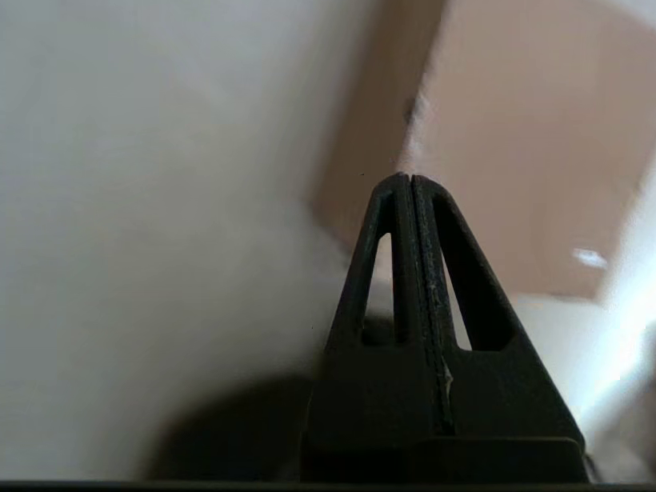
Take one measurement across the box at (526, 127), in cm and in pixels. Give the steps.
Actual size ≈ 33.9 cm
Edges: (360, 70), (647, 169)
Apparent size = sqrt((647 - 360)^2 + (169 - 70)^2) = 304 px
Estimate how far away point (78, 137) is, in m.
0.477
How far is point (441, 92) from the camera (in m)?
0.452
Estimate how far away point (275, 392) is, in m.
0.681
